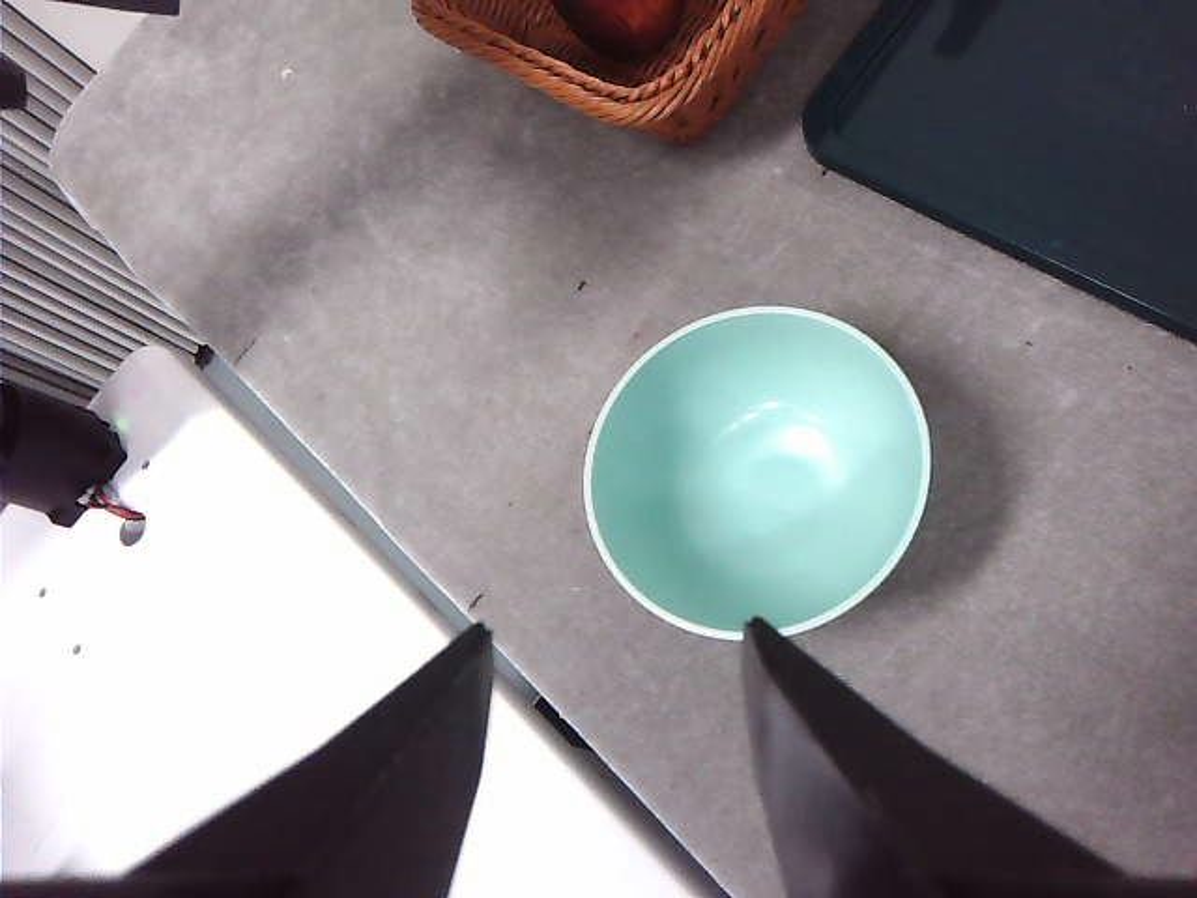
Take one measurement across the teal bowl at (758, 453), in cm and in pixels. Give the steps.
True span ~ 12.4 cm
Opposite edges: (585, 488), (929, 455)
Apparent span = sqrt((929 - 585)**2 + (488 - 455)**2) = 346 px
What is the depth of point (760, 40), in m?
0.384
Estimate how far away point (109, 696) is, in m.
0.440
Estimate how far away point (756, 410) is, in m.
0.345
